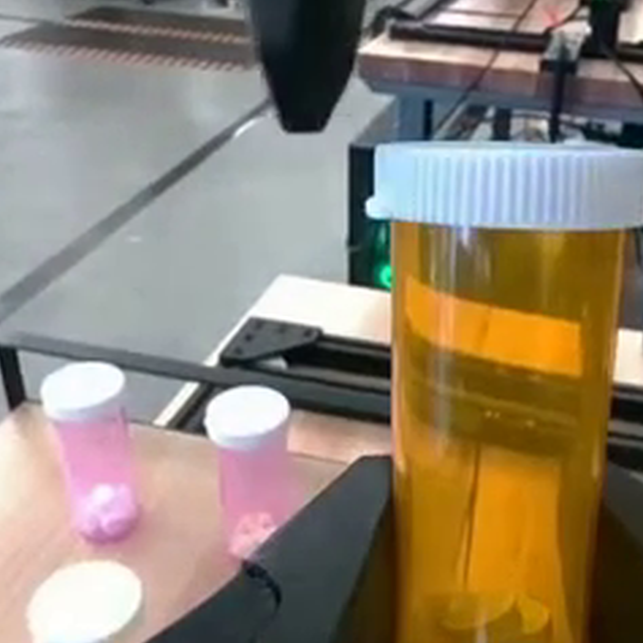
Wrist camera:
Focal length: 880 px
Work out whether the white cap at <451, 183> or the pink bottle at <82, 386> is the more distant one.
The pink bottle
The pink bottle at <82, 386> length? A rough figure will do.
67 millimetres
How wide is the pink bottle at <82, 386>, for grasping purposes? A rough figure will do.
23 millimetres
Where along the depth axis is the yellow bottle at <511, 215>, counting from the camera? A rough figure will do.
80 millimetres
